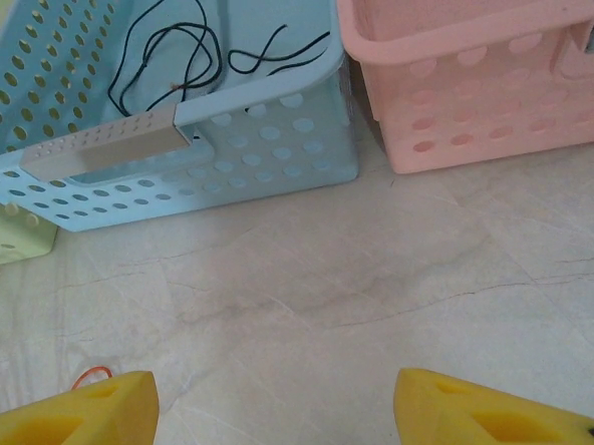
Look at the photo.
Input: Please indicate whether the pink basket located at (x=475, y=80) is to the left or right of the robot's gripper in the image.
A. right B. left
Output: A
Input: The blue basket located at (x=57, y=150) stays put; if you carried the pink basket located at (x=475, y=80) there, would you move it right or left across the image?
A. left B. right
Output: A
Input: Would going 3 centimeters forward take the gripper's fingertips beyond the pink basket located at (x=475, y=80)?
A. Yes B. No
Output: B
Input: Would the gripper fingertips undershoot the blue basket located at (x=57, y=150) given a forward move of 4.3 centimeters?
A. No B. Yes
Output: B
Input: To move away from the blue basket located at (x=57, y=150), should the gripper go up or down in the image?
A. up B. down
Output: B
